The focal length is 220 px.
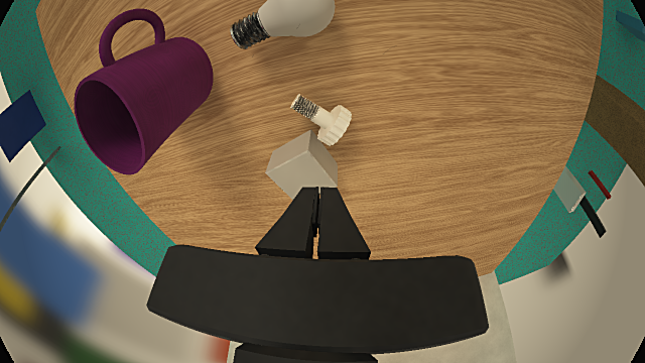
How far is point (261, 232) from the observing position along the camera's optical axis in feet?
1.202

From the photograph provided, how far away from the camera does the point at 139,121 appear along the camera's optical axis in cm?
10.1

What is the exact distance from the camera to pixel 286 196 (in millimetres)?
300

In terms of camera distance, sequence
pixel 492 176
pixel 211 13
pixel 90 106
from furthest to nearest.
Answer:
pixel 492 176 > pixel 211 13 > pixel 90 106

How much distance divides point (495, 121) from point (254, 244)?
43.1cm

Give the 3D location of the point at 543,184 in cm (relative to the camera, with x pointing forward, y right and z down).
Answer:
(26.1, 40.2, 0.5)

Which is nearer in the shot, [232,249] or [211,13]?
[211,13]

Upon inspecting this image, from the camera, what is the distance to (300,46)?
0.558 ft

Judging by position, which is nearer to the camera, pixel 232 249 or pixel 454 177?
pixel 454 177

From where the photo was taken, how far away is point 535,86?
0.160m

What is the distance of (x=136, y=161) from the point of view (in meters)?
0.138

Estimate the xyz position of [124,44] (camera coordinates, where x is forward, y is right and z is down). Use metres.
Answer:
(0.146, -0.226, -0.156)

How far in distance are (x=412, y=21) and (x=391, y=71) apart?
5.2 centimetres

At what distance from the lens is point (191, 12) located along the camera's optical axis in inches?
5.48

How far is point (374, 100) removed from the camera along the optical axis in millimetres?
203

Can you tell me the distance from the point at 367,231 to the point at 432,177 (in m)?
0.140

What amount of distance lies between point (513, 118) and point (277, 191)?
32.3cm
